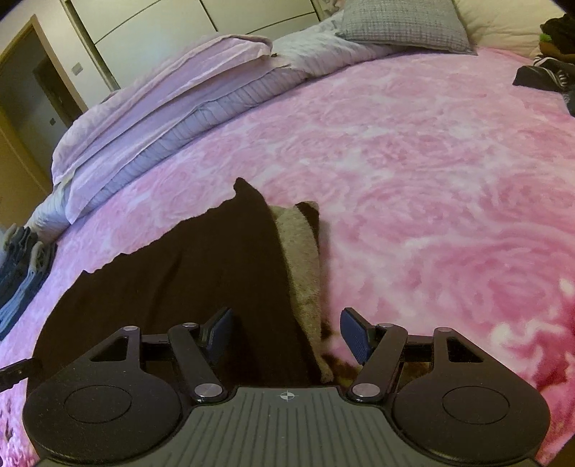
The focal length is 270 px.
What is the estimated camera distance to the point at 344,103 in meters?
0.463

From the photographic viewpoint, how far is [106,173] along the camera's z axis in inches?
23.88

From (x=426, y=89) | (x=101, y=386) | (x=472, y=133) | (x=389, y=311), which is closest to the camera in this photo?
(x=101, y=386)

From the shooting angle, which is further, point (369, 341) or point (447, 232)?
point (447, 232)

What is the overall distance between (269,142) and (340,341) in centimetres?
38.8

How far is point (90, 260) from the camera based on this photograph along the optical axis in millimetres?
453

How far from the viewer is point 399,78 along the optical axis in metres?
0.472

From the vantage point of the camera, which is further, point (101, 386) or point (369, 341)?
point (369, 341)

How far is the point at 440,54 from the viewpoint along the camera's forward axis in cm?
53.3

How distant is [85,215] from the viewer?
0.676 m

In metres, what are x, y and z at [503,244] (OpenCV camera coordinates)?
(0.172, -0.004, 0.166)

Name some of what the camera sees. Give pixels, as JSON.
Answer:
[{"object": "dark cloth", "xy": [179, 280]}, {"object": "grey-beige strip", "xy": [302, 259]}]

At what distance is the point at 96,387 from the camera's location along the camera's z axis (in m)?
0.049

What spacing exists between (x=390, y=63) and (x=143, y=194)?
27.95 inches

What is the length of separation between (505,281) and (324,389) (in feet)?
0.567

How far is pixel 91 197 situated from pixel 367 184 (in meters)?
0.741

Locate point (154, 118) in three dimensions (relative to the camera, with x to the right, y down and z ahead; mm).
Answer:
(-339, -336, 579)

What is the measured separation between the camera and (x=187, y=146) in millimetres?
634
